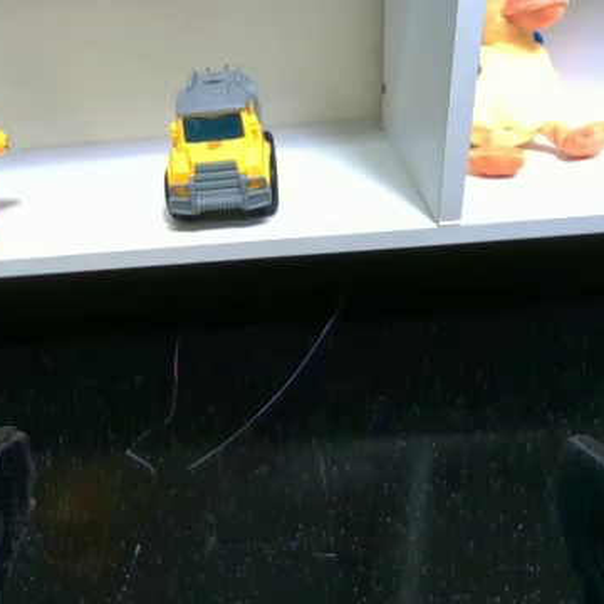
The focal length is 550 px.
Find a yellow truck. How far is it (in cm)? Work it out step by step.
Location: (222, 177)
Endpoints: (171, 145), (271, 140)
Span in the image = sqrt((271 - 171)^2 + (145 - 140)^2) = 100 px
True span ≈ 5.9 cm
Distance = focal length * true span / span in the image = 550 * 5.9 / 100 = 32.5 cm
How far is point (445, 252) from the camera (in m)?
0.450
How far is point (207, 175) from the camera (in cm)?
30.3
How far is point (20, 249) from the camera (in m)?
0.317
